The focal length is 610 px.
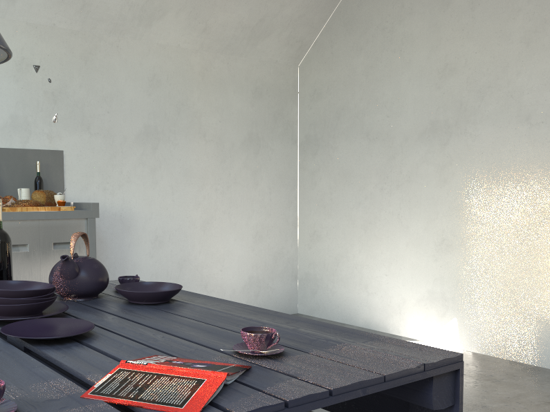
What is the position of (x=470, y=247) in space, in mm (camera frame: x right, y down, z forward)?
(1395, 306, 4669)

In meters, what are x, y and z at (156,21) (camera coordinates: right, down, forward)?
(-0.90, -1.42, 4.67)

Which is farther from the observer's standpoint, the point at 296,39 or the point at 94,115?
the point at 296,39

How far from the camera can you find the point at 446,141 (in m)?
4.81

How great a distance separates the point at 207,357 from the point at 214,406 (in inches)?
11.9

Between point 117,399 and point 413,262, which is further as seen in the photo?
point 413,262

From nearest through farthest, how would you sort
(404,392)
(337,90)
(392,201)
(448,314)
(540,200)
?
1. (404,392)
2. (540,200)
3. (448,314)
4. (392,201)
5. (337,90)

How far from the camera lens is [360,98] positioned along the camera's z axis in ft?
17.6

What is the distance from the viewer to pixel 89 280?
1955 millimetres

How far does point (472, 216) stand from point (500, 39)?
4.05ft

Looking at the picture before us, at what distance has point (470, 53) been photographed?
467 cm

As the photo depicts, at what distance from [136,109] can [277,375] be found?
382cm

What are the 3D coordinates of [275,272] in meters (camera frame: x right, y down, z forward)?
(-0.01, 0.62, 5.73)

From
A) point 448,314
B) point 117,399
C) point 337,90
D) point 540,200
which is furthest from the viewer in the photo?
point 337,90

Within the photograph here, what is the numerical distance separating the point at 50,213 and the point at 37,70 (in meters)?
1.16

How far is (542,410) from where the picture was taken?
3447mm

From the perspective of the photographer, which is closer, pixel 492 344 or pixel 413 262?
pixel 492 344

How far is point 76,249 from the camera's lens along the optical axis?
3.78 m

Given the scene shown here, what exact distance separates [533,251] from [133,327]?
3457 mm

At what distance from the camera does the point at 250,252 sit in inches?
217

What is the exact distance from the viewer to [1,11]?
155 inches

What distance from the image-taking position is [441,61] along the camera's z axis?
15.9 feet

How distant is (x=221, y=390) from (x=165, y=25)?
4110mm
